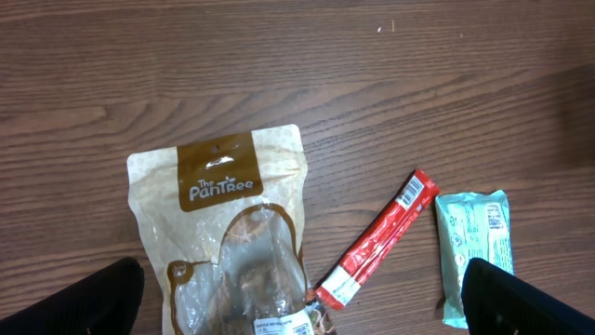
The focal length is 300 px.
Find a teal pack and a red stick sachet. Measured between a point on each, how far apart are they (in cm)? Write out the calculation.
Teal pack: pixel (474, 214), depth ~ 29.6 cm
Red stick sachet: pixel (366, 252), depth ~ 28.7 cm
Gap in the image plane ~ 11.4 cm
Depth gap = 29.6 - 28.7 = 0.9 cm
Straight-line distance = sqrt(gap in the image plane**2 + depth gap**2) = sqrt(11.4**2 + 0.9**2) = 11.4 cm
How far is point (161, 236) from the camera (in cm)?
25.4
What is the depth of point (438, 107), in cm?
32.0
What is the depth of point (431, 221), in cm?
30.9
